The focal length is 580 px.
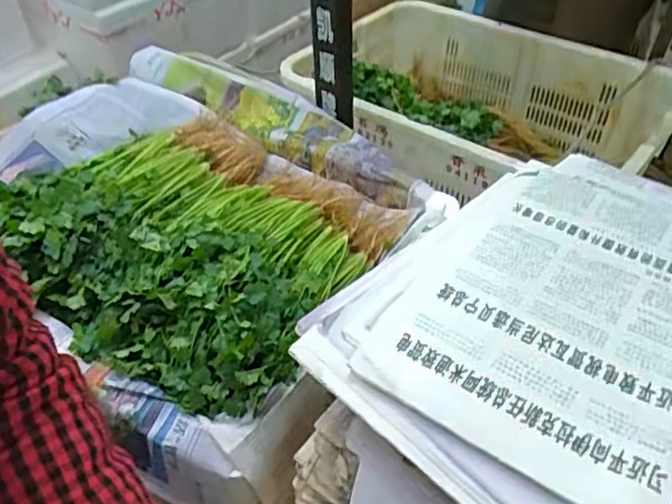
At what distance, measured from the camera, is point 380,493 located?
40.7cm

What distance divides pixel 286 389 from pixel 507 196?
0.249m

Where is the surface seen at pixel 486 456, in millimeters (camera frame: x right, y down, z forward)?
(86, 117, 334)

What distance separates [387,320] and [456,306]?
0.050 meters

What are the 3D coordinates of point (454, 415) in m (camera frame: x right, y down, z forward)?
(0.071, 0.098, 0.349)

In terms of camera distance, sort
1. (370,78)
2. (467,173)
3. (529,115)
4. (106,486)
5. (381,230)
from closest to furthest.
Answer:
1. (106,486)
2. (381,230)
3. (467,173)
4. (370,78)
5. (529,115)

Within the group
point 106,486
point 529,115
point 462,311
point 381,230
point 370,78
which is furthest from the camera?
point 529,115

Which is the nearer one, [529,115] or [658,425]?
[658,425]

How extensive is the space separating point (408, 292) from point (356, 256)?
0.250 meters

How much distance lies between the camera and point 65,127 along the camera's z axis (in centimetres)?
78.1

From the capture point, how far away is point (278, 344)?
1.736 feet

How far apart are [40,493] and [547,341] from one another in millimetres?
318

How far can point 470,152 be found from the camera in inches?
35.06

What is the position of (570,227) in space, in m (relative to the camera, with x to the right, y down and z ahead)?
(0.184, -0.019, 0.457)

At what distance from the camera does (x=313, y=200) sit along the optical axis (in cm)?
68.4

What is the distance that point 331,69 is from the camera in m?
0.800

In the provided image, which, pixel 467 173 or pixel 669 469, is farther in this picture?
pixel 467 173

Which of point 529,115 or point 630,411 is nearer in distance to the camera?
point 630,411

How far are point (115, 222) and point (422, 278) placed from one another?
14.18 inches

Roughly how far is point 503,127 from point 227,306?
0.761 meters

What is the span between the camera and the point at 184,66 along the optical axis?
872mm

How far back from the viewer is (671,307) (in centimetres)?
39.9

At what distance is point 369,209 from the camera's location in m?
0.740
